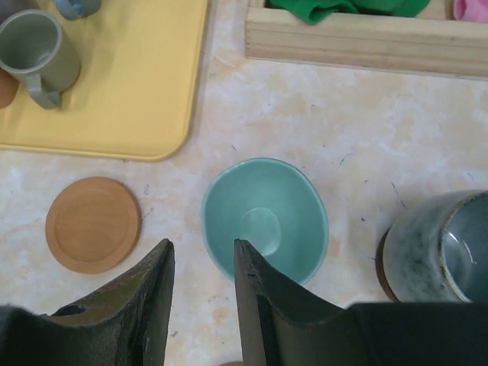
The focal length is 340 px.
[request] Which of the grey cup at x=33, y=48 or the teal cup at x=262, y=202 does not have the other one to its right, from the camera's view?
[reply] the teal cup
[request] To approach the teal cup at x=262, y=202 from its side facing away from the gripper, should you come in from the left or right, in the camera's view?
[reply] right
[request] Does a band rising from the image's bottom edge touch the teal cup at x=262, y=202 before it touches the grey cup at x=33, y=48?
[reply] yes
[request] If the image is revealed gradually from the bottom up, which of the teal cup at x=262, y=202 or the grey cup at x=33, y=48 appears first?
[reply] the teal cup
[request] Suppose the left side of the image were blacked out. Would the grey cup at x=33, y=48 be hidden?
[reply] yes
